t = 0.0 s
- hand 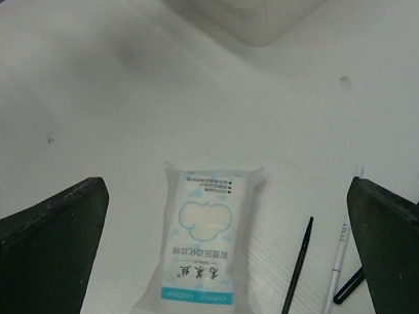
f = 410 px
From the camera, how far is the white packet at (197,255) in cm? about 35.3 centimetres
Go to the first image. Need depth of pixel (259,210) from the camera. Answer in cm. about 40.8 centimetres
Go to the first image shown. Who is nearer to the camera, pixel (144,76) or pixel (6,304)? pixel (6,304)
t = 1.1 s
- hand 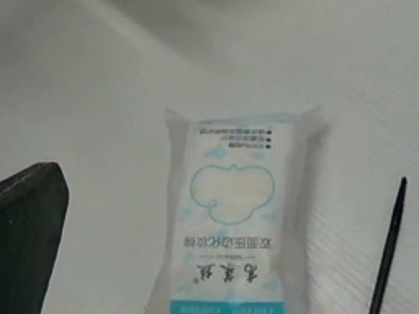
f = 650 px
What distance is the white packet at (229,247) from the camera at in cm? about 35.4 centimetres
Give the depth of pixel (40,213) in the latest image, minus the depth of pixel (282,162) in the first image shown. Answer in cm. -29.1 centimetres
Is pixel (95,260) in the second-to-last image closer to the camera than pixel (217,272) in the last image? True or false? false
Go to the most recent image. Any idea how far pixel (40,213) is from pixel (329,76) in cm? about 32.3 centimetres
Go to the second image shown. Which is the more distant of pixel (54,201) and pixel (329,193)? pixel (329,193)
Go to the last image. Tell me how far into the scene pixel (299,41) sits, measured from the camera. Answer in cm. about 44.9 centimetres
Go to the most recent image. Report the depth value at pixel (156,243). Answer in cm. about 41.1 centimetres
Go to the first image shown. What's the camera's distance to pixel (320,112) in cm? about 45.1 centimetres
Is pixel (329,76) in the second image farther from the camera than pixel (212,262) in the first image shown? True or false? true
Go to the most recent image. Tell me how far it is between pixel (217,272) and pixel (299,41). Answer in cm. about 18.2 centimetres
